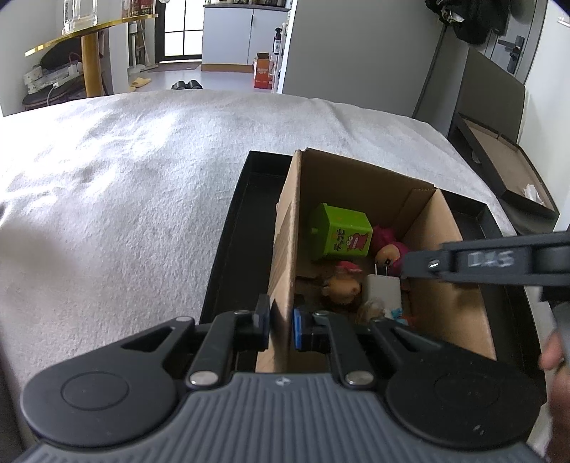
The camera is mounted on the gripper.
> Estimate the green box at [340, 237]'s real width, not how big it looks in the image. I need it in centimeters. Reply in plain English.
The true width of the green box at [340, 237] is 6.1 centimeters.
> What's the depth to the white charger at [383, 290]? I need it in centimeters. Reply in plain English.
The white charger at [383, 290] has a depth from the camera of 23.1 centimeters.
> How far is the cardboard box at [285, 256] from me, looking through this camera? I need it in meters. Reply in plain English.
Looking through the camera, the cardboard box at [285, 256] is about 0.156 meters away.
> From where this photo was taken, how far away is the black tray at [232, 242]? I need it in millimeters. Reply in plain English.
The estimated depth of the black tray at [232, 242] from the camera is 274 millimeters.
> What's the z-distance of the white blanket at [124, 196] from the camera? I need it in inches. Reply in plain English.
In camera coordinates, the white blanket at [124, 196] has a depth of 12.0 inches.
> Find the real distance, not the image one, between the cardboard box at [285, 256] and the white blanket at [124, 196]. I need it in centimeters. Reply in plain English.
Straight-line distance, the cardboard box at [285, 256] to the white blanket at [124, 196]: 26.7 centimeters.
